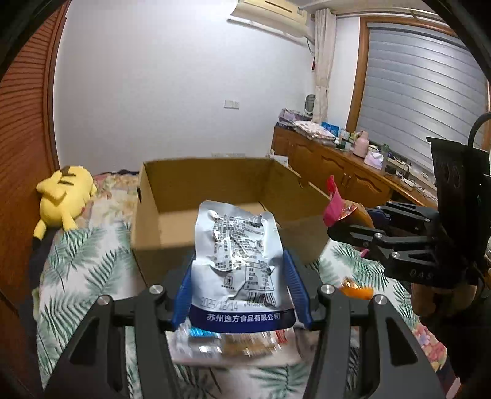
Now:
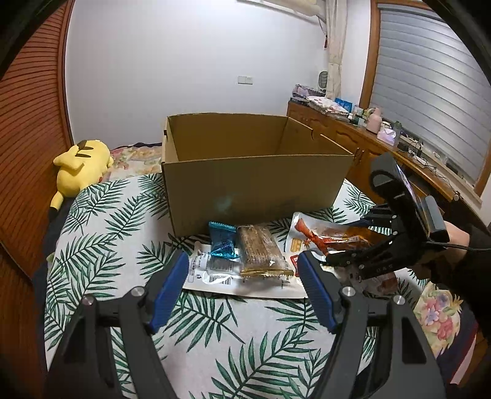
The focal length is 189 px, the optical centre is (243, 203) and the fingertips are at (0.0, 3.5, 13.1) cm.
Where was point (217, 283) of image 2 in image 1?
[199, 357]
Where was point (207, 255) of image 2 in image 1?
[188, 331]
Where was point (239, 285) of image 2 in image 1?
[221, 358]
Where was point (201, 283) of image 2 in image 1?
[184, 357]
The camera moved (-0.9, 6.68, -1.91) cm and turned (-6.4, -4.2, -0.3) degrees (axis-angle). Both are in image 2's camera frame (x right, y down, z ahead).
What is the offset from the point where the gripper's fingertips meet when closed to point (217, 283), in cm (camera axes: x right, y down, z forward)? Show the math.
In image 1: (199, 357)
Lens distortion: too large to triangulate
Estimated depth ≈ 20.3 cm
Right of the camera ≈ -3.1 cm
Down from the camera ≈ 9.2 cm
Offset = (right, down, depth) − fingertips = (-3.1, 9.2, 20.3) − (0.0, 3.5, 13.1) = (-3.1, 5.7, 7.2) cm
Between the fingers? no
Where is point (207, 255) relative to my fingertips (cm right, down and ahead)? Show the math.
In image 1: (188, 331)
Lens distortion: too large to triangulate
Estimated depth ≈ 22.2 cm
Right of the camera ≈ -4.4 cm
Down from the camera ≈ 6.3 cm
Offset = (right, down, depth) − fingertips = (-4.4, 6.3, 22.2) − (0.0, 3.5, 13.1) = (-4.4, 2.8, 9.1) cm
Between the fingers? no
